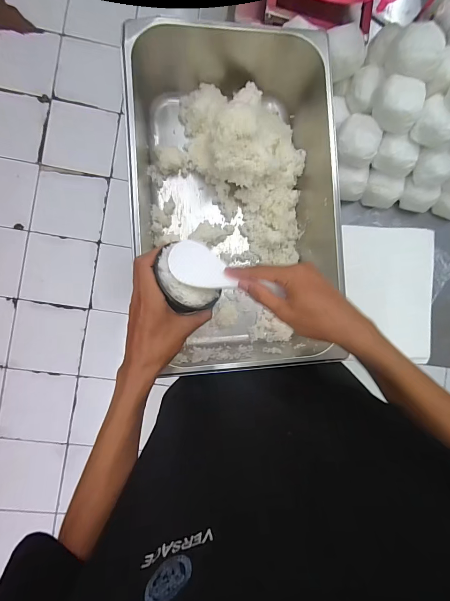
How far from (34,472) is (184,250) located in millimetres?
1464

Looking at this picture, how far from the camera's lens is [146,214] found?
544mm

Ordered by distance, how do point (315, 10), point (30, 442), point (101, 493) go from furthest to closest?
point (30, 442)
point (315, 10)
point (101, 493)

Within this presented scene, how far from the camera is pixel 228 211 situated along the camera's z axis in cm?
60.0

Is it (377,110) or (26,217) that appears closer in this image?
(377,110)

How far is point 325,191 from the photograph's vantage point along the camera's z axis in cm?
50.6

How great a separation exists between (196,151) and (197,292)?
341 mm

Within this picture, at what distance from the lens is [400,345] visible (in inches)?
26.76

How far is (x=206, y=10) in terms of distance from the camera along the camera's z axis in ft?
1.929

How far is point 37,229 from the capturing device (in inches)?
53.13

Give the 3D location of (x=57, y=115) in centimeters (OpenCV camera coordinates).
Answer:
(-75.0, -82.6, 138.0)

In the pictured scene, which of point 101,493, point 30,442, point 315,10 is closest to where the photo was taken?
point 101,493

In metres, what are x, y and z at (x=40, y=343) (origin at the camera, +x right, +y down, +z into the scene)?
(-0.807, 0.190, 1.348)

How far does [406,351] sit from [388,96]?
0.495 m

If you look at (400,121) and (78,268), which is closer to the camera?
(400,121)

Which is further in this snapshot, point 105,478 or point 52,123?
point 52,123

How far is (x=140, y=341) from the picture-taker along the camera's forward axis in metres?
0.347

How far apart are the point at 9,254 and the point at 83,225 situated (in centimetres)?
33.0

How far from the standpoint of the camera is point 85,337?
137.3 centimetres

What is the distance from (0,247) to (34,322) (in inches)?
13.65

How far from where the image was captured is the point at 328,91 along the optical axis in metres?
0.488

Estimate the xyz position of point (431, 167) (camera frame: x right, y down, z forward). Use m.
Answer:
(0.387, -0.249, 0.578)

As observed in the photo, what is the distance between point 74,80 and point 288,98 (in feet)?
4.200
